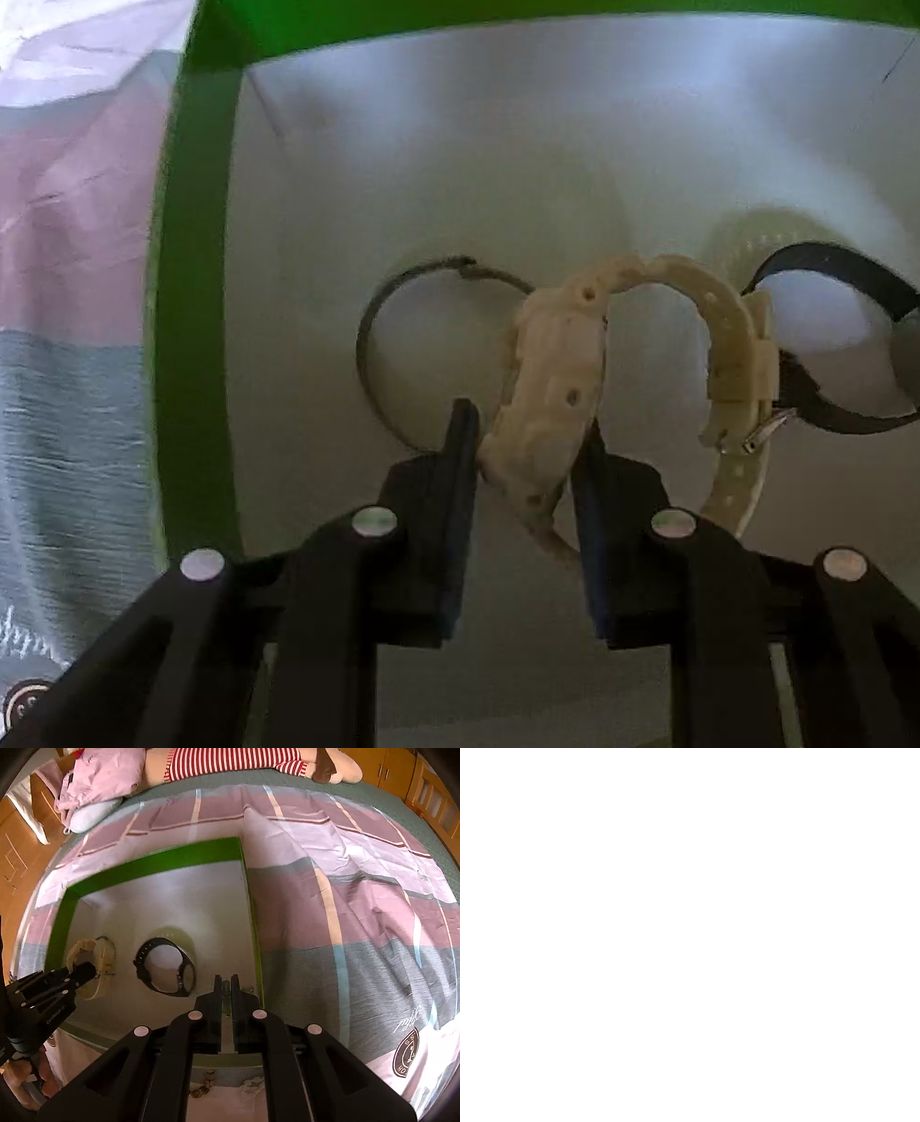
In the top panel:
The cream watch seen at column 556, row 368 has a depth from the camera of 9.8cm.
From the camera's viewpoint, the farther of the green-walled box seen at column 198, row 236 and the black watch seen at column 882, row 332 is the black watch.
The distance from the camera to the surface at column 463, row 626 is 14.7cm.
Comparing the surface at column 53, row 439 with the surface at column 630, row 735, the nearer to the camera is the surface at column 630, row 735.
The depth at the surface at column 734, row 265 is 16.5cm.
The surface at column 524, row 418 lies at roughly 9.9cm from the camera.
